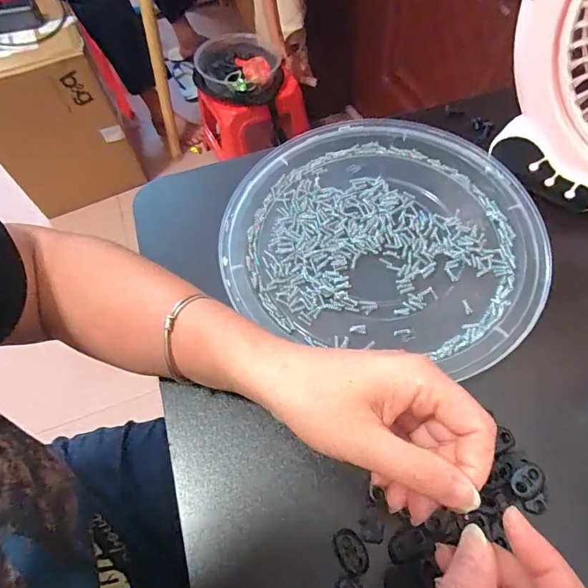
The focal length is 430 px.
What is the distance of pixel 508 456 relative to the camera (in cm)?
25.7

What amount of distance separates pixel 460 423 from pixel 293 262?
175mm

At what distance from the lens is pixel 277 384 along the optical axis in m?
0.216

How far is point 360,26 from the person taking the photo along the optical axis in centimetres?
133.9

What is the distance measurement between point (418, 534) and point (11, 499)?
0.208 meters

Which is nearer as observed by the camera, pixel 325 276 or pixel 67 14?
pixel 325 276

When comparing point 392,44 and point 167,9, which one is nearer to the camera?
point 392,44

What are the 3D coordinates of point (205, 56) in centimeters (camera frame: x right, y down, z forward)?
(-28.2, -75.6, 136.1)

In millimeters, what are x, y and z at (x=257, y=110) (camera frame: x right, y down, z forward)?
(-102, -519, 1209)

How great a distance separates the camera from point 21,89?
1198 mm

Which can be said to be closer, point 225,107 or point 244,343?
point 244,343

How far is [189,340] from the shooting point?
24.7 centimetres

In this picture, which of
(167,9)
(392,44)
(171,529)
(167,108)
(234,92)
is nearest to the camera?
(171,529)

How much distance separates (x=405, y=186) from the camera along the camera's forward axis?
0.361 metres

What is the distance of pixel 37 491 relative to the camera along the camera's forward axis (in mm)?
218

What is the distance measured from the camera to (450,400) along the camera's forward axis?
19.8 cm

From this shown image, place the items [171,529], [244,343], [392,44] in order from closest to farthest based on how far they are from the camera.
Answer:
[244,343]
[171,529]
[392,44]

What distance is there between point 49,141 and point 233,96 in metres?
0.605

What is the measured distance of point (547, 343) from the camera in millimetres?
374

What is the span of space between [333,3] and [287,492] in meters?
1.417

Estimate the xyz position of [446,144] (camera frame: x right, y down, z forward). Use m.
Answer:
(0.132, -0.130, 0.370)

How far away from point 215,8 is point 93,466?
228.9 centimetres

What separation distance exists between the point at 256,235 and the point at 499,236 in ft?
0.627
